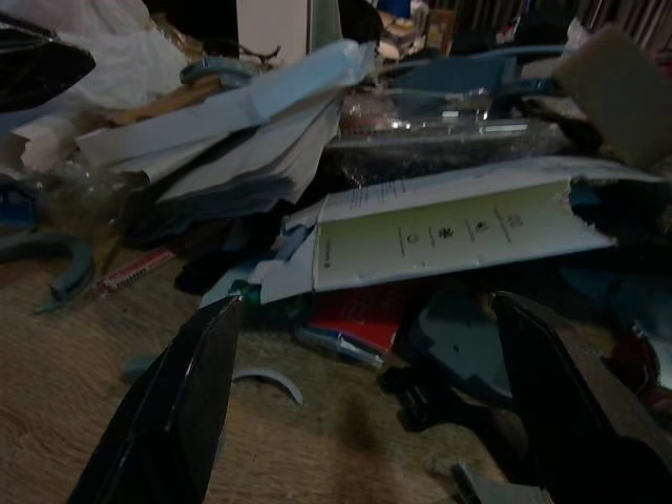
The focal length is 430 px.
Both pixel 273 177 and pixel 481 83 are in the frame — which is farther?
pixel 481 83

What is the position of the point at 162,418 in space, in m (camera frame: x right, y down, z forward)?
(-0.027, 0.027, 0.066)

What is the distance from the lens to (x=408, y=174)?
0.26m

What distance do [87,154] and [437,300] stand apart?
212 millimetres

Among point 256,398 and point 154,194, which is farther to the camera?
point 154,194

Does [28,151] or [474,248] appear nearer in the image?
[474,248]

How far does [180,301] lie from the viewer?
23.7 cm

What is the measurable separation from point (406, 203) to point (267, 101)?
0.10m

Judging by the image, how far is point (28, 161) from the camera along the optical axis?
9.77 inches

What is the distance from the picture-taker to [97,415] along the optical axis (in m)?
0.18

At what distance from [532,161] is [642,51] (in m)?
0.07

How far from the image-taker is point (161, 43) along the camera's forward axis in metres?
0.32

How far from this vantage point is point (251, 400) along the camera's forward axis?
187 mm

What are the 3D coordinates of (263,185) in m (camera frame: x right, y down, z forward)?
(-0.037, -0.031, 0.216)

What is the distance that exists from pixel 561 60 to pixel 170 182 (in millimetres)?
244

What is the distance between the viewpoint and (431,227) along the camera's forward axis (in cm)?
19.8

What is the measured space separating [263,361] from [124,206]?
0.407ft

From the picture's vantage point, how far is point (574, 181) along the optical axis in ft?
0.65

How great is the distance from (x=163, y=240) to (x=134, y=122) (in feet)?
0.24

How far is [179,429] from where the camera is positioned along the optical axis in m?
0.07

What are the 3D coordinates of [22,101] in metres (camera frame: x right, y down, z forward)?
(-0.129, -0.060, 0.176)
